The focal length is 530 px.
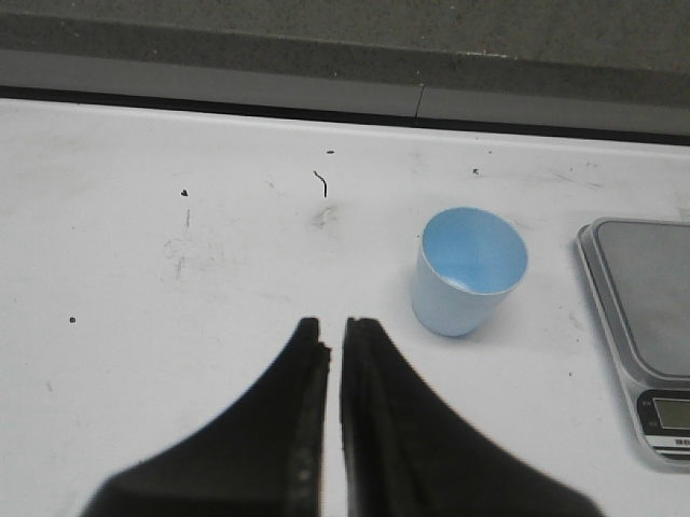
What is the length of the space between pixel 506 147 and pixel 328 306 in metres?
0.27

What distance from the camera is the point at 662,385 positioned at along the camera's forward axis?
1.230 ft

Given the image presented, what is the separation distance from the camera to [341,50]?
1.595 ft

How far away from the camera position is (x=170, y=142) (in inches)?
20.25

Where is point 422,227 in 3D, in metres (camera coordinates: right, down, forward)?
(0.069, -0.006, 0.480)

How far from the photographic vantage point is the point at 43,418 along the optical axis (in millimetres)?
348

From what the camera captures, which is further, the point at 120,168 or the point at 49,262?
the point at 120,168

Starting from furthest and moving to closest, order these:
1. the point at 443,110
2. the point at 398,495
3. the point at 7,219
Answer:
the point at 443,110 > the point at 7,219 > the point at 398,495

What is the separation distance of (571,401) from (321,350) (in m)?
0.34

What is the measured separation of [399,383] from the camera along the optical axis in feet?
0.30

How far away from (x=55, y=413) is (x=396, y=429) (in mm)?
351

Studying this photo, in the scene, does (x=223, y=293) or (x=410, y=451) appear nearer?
(x=410, y=451)

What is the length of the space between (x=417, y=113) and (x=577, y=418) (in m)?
0.33

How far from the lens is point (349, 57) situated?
1.615ft

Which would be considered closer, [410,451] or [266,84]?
[410,451]

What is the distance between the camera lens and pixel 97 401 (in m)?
0.36

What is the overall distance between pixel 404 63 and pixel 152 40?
0.23 m

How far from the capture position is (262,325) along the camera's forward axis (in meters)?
0.40

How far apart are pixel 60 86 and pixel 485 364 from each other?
0.48 m

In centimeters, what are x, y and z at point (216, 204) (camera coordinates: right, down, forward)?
(-11.6, -2.7, 47.3)

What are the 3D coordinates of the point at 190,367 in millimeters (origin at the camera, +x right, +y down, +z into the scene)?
(-111, 95, 379)

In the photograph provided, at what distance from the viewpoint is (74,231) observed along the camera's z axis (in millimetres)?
441

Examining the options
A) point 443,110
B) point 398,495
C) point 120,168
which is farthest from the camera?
point 443,110
